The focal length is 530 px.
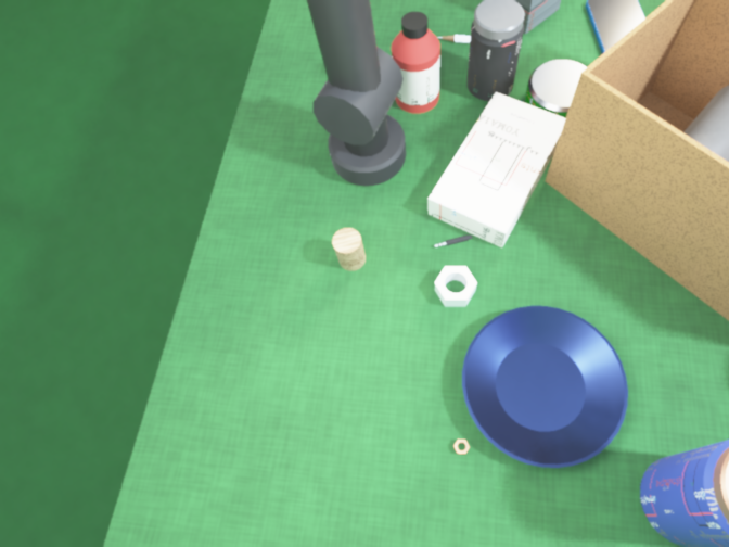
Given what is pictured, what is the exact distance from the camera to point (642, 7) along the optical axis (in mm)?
722

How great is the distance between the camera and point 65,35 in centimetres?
224.7

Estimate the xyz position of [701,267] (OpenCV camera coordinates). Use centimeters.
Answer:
(33.5, -0.6, 50.7)

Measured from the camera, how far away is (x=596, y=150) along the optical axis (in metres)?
0.518

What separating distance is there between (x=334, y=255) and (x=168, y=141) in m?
1.557

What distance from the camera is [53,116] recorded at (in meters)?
2.060

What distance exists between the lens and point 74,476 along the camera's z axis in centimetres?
148.3

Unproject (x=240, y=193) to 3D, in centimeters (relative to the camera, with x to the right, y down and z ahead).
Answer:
(-15.0, -9.7, 66.3)

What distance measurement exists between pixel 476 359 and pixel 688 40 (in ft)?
1.410

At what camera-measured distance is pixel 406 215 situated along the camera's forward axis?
2.043ft

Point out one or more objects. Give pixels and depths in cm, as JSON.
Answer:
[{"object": "jar", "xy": [495, 48], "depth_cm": 59.7}, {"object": "box", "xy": [497, 168], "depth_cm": 59.5}]

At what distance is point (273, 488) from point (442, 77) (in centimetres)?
54.0

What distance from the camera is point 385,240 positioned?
2.008ft

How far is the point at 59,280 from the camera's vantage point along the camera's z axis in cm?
175.2

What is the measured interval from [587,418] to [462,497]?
0.461 feet
